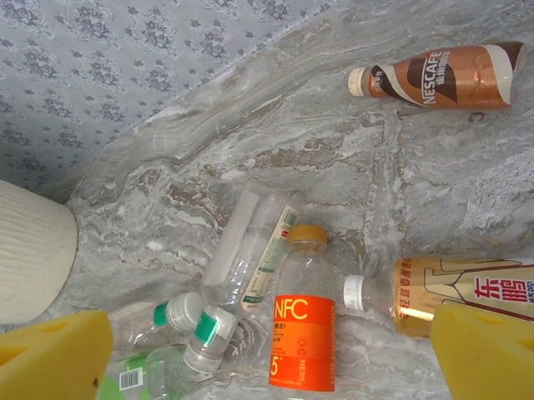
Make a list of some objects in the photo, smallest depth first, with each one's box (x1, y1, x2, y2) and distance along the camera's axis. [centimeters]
1. gold label plastic bottle: [344, 258, 534, 338], 24.5 cm
2. clear plastic bottle: [270, 225, 335, 400], 26.8 cm
3. orange label plastic bottle: [270, 295, 335, 392], 27.0 cm
4. gold label plastic bottle: [348, 42, 526, 109], 28.7 cm
5. clear plastic bottle: [180, 182, 304, 382], 33.1 cm
6. clear plastic bottle: [97, 345, 184, 400], 34.0 cm
7. clear plastic bottle: [108, 292, 204, 362], 39.0 cm
8. white bin: [0, 180, 78, 324], 50.7 cm

